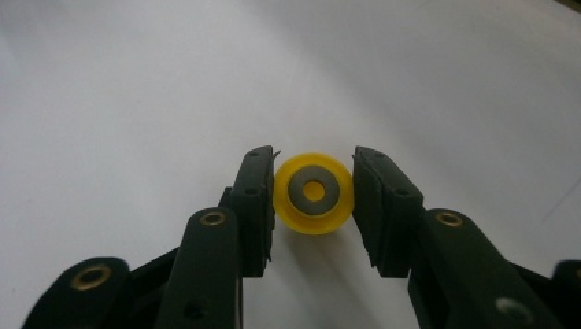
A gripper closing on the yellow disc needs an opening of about 2.3 cm.
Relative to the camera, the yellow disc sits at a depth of 8.6 cm.
